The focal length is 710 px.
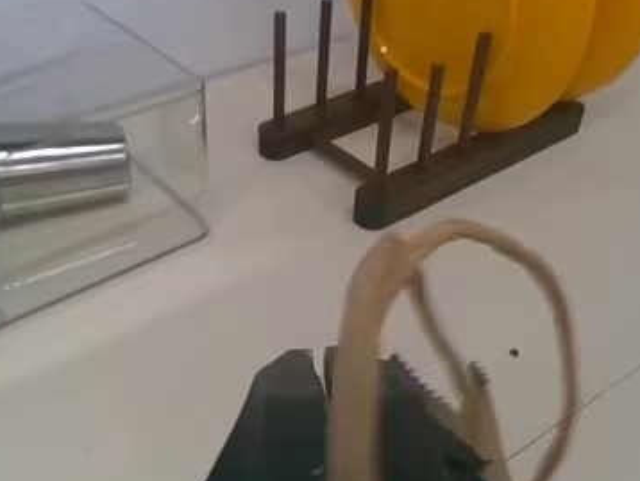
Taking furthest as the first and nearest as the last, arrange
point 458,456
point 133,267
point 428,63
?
1. point 428,63
2. point 133,267
3. point 458,456

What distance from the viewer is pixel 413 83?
1.561 ft

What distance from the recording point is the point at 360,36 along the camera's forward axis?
0.481 metres

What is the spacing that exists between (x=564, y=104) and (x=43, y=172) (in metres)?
0.345

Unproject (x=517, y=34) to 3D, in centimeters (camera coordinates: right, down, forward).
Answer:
(10.6, -11.0, 40.1)

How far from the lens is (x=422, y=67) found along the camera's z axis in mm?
468

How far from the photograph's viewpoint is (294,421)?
70 mm

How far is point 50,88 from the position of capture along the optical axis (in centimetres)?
48.3

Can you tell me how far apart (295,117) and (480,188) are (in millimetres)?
129

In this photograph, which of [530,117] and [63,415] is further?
[530,117]

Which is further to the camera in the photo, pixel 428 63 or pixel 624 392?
pixel 428 63

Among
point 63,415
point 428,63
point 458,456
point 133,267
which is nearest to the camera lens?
point 458,456

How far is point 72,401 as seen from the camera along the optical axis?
308 mm

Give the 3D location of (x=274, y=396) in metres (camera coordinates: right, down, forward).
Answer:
(-0.005, 0.017, 0.075)

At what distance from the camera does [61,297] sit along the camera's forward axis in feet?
1.173

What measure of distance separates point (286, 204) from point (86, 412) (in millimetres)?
183

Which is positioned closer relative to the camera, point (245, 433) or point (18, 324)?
point (245, 433)

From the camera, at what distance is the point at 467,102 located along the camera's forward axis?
0.435 metres

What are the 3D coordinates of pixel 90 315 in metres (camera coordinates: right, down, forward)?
(-0.117, 0.038, 0.351)

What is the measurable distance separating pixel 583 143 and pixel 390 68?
0.467 feet

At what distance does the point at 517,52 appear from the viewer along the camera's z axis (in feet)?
1.339

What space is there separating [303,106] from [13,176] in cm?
21.5

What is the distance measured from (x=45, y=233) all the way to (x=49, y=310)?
0.201 ft
